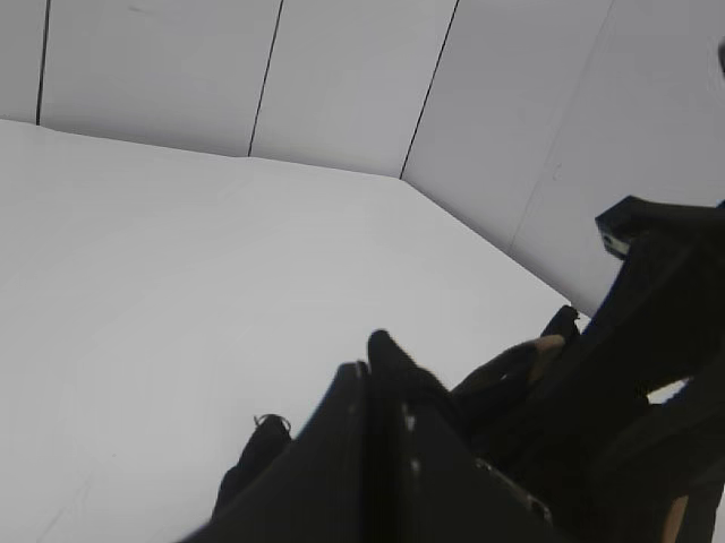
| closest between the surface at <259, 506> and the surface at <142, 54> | surface at <259, 506> |
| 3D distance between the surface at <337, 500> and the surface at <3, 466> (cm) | 29 |
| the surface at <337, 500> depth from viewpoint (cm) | 7 |
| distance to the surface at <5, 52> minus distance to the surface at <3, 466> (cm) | 37 |
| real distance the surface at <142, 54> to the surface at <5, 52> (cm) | 15 |
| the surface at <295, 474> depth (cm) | 7 |
